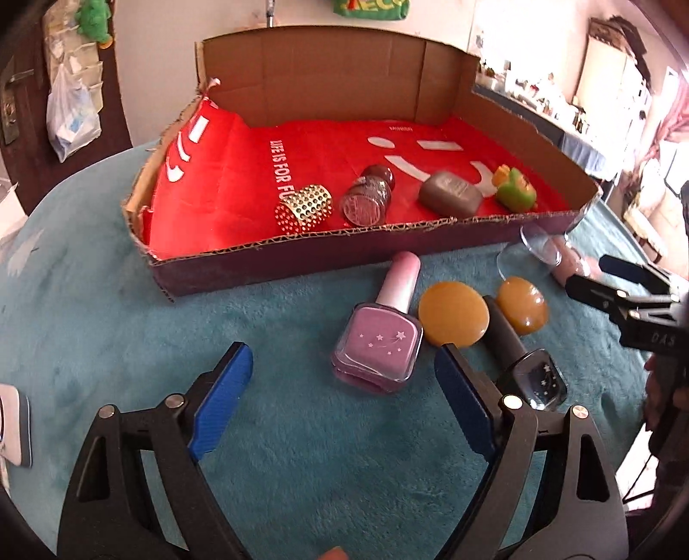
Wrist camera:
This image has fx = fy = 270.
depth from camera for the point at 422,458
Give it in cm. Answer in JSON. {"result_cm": 8.9}
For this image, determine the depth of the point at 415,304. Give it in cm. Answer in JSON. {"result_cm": 14.1}
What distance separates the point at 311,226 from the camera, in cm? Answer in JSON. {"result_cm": 15.7}
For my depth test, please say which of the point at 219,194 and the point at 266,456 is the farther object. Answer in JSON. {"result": "point at 219,194"}
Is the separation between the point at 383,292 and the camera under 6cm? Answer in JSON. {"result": false}
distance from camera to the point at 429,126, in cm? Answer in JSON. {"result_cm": 33.6}
